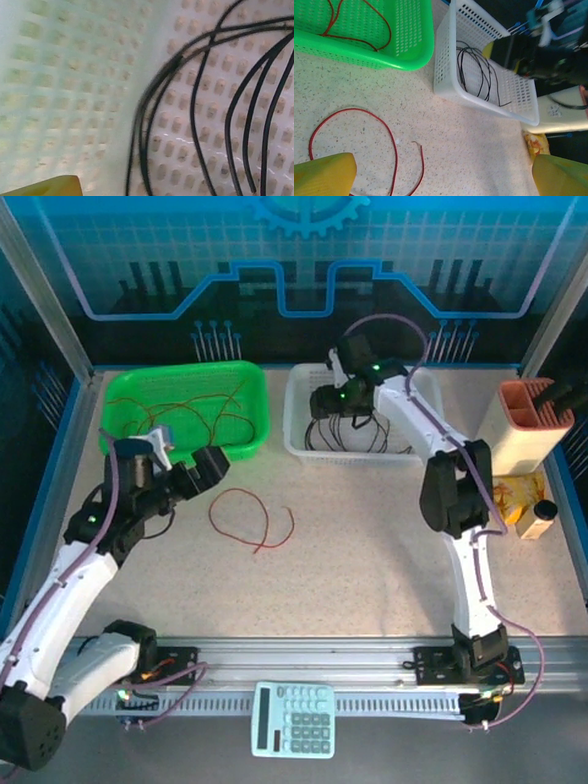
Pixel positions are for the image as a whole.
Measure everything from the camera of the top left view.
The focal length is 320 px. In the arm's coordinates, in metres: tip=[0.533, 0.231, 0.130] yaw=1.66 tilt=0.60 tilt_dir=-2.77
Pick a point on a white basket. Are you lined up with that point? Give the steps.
White basket: at (49, 23)
Where the gripper would land if it went straight down: (223, 149)
Error right in the picture ~ -0.070 m
Error up in the picture ~ 0.063 m
Picture right, in the arm's axes = (cos(yaw), sin(yaw)) = (cos(1.66), sin(1.66)) = (-0.089, 0.996)
Picture up, in the arm's axes = (-sin(yaw), cos(yaw)) = (-0.996, -0.089)
Move = error right * picture right + error up * picture up = -0.070 * (-0.089, 0.996) + 0.063 * (-0.996, -0.089) = (-0.057, -0.075) m
New position = tip + move = (0.533, 0.231) + (-0.057, -0.075) = (0.476, 0.156) m
Length of the move = sqrt((-0.057)**2 + (-0.075)**2) = 0.094 m
Lined up (within 0.02 m)? 0.094 >= 0.02, so no
